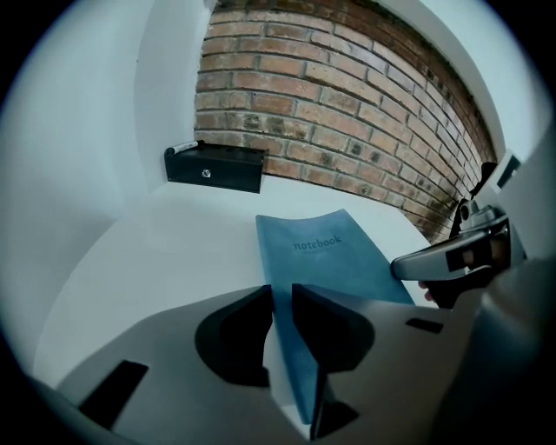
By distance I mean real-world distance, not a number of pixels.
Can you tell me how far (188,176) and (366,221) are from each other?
44.2 cm

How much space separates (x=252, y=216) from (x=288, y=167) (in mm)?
243

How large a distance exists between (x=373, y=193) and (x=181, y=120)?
0.670 metres

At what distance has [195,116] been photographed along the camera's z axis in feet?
0.948

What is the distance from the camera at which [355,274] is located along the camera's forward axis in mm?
135

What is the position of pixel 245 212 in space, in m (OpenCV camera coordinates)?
(-0.062, -0.017, 0.231)

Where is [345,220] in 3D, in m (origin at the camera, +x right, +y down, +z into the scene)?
(0.095, -0.003, 0.180)

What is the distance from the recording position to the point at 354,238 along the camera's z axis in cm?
15.7

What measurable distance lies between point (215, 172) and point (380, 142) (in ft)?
1.602

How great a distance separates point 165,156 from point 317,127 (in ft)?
1.302

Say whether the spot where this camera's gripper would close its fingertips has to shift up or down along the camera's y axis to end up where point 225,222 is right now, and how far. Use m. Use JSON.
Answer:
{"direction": "up", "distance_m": 0.053}

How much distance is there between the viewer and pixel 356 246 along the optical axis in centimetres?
15.2

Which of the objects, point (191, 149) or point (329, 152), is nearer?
point (191, 149)

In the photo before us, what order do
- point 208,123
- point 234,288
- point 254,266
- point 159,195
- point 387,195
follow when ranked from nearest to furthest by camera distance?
point 234,288 → point 254,266 → point 159,195 → point 208,123 → point 387,195

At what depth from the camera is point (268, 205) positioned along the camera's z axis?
0.859ft

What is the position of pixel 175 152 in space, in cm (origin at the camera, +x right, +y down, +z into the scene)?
(-23.3, -15.5, 22.7)

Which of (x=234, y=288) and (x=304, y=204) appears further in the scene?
(x=304, y=204)

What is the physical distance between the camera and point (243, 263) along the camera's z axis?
0.153 metres

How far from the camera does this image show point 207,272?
134 mm

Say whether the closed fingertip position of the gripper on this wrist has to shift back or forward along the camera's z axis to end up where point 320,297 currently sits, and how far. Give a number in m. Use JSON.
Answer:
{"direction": "back", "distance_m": 0.036}

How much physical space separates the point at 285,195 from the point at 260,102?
0.871ft

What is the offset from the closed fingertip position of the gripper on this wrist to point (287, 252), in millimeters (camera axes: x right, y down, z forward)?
(1, -20, 31)

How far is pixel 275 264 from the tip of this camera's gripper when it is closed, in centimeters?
2.5

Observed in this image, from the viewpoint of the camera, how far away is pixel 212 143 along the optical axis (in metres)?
0.337

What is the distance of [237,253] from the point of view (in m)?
0.163

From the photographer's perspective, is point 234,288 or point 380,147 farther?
point 380,147

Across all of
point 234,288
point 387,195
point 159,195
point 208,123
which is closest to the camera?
point 234,288
